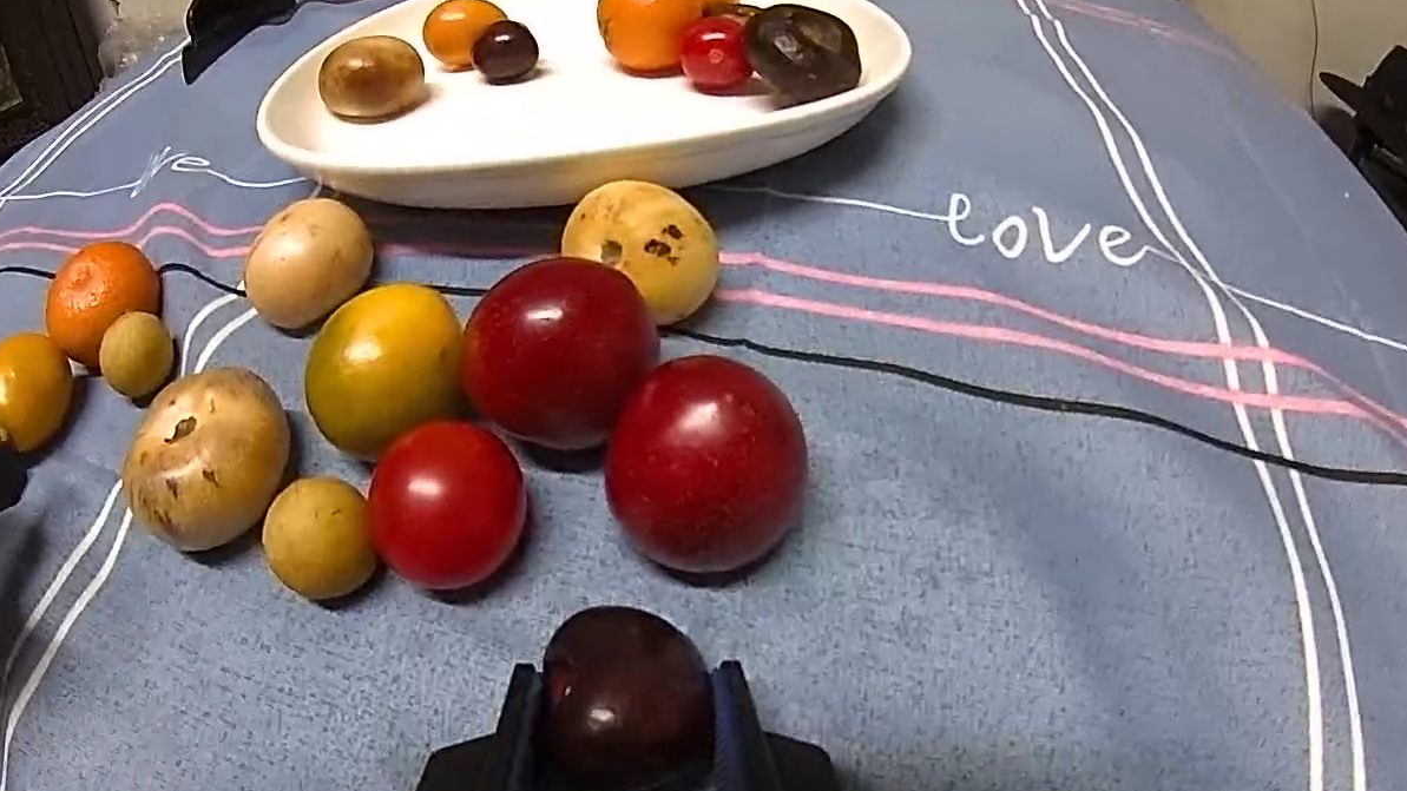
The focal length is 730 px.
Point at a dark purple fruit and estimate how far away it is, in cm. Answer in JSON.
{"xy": [625, 683], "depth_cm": 10.7}
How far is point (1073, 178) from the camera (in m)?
0.203
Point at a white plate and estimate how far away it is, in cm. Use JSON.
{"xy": [579, 124], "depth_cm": 24.3}
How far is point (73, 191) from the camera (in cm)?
29.6
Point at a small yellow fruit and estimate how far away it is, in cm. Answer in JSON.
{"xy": [133, 353], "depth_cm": 17.8}
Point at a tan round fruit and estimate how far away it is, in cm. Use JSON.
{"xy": [644, 231], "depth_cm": 16.0}
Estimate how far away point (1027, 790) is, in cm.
10.8
